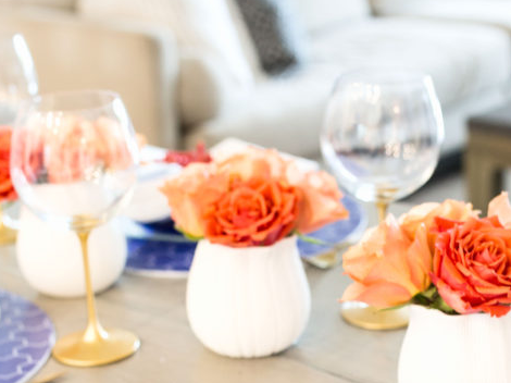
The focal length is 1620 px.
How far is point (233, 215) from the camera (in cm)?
127.1
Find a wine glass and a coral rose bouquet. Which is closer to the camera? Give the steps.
Wine glass: at (78, 190), depth ≈ 126.9 cm
Coral rose bouquet: at (459, 310), depth ≈ 114.7 cm
Depths: 114.7 < 126.9
Answer: coral rose bouquet
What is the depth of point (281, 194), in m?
1.27
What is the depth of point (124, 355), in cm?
135.9
